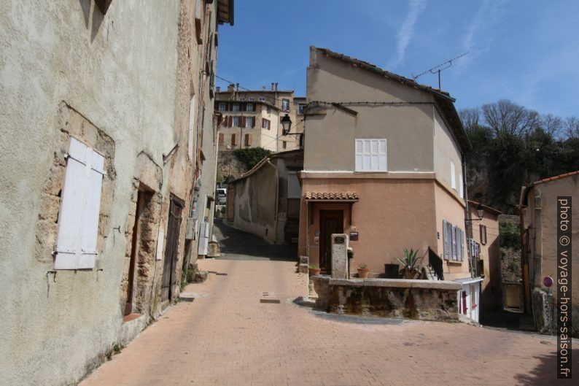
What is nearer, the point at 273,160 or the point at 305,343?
the point at 305,343

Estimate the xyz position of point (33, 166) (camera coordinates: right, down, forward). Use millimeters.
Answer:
(-1991, -210, 3312)

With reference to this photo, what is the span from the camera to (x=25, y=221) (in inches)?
128

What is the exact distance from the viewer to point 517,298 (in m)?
29.2

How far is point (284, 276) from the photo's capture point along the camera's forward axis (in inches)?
542

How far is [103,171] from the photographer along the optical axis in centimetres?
468

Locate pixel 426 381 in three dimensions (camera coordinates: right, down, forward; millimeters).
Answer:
(1577, 2167, 4895)

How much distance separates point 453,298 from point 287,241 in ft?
43.1

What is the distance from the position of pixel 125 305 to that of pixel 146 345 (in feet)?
2.22

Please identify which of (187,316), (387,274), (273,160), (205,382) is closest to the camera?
(205,382)

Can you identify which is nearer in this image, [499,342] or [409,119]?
[499,342]

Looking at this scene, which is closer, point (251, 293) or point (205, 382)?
point (205, 382)

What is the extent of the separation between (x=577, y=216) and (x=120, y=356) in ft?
46.6

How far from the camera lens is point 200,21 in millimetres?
10461

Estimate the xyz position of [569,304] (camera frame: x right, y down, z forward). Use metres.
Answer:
(8.75, 3.49, 13.35)

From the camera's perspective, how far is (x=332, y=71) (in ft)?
54.2

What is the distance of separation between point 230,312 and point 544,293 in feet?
34.4

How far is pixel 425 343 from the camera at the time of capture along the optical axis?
6895mm

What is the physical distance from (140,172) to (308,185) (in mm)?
10244

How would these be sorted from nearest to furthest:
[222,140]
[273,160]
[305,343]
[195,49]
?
[305,343], [195,49], [273,160], [222,140]

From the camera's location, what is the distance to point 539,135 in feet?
135

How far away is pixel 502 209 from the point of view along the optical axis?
4059 centimetres

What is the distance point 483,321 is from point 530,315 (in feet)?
7.37
